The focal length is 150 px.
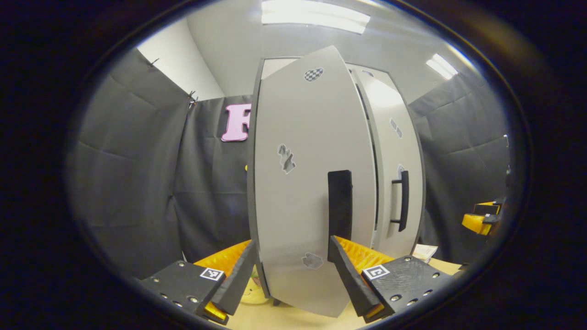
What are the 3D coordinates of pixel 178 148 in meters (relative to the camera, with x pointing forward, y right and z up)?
(0.811, -0.812, 0.149)

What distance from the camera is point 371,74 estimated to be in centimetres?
40.7

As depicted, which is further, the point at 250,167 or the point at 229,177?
the point at 229,177

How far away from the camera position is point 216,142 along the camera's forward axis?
0.877 m

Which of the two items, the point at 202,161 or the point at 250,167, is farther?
the point at 202,161

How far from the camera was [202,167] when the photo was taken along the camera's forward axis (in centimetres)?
83.5

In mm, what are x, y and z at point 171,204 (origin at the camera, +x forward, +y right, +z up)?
(704, -807, -286)

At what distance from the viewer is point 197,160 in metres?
0.838

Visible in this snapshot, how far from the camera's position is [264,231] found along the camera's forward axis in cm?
34.2

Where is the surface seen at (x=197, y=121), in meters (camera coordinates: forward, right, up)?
(0.886, -0.703, 0.390)

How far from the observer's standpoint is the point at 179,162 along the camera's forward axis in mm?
814

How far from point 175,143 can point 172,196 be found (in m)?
0.428

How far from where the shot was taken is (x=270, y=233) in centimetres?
33.1

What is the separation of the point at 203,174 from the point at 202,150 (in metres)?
0.192

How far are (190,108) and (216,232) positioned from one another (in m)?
1.083

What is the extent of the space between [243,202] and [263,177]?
56.5 cm

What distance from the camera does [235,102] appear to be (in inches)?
37.41

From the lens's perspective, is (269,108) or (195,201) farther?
(195,201)

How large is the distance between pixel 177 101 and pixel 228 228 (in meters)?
1.153

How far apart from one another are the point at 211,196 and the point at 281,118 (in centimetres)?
75.7

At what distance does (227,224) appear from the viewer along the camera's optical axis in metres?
0.793
